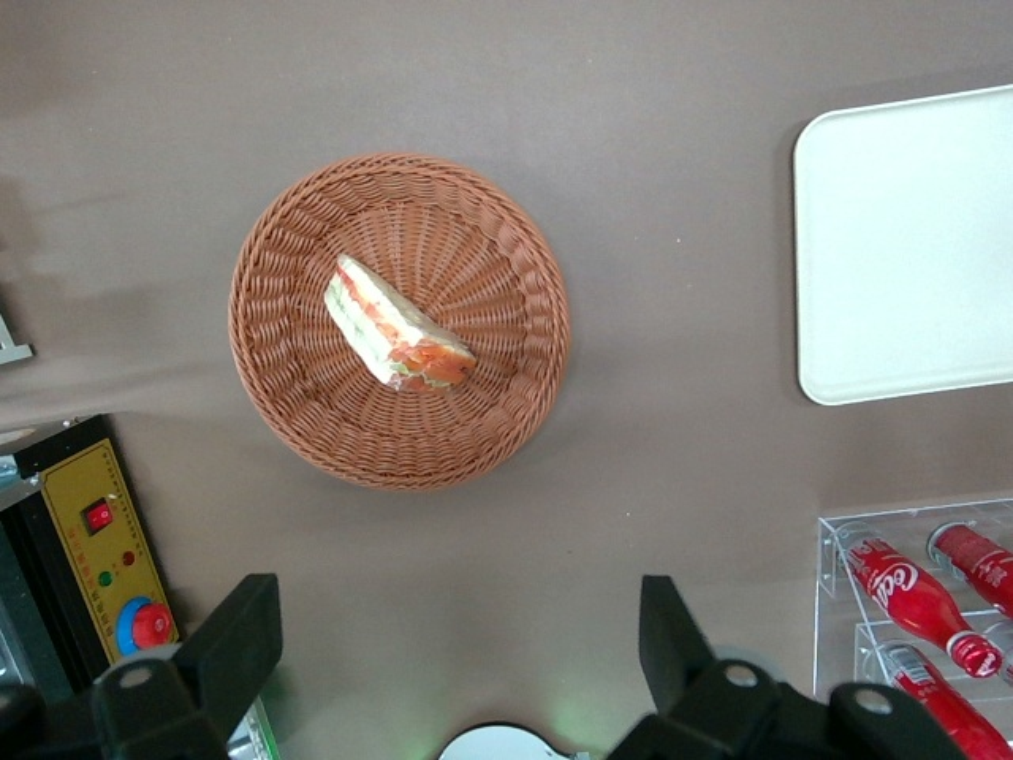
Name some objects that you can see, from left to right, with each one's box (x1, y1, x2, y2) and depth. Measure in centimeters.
1. black and yellow machine: [0, 415, 179, 701]; 52.8 cm
2. wicker basket: [230, 154, 570, 491]; 54.6 cm
3. sandwich: [324, 253, 476, 393]; 46.0 cm
4. white tray: [795, 86, 1013, 404]; 54.8 cm
5. clear plastic bin: [814, 500, 1013, 739]; 65.7 cm
6. red soda bottle: [834, 521, 1002, 678]; 52.4 cm
7. red soda bottle: [864, 641, 1013, 760]; 55.0 cm
8. red soda bottle: [928, 522, 1013, 616]; 60.6 cm

